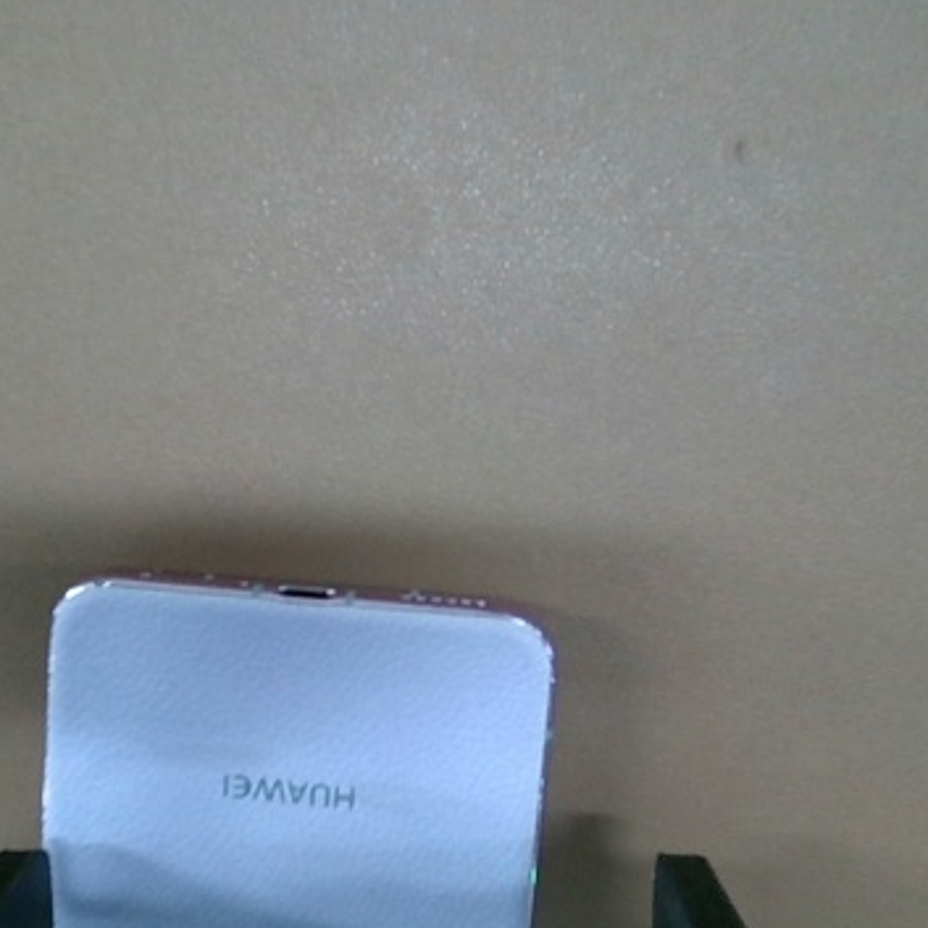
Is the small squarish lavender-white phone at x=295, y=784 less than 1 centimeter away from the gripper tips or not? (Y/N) N.
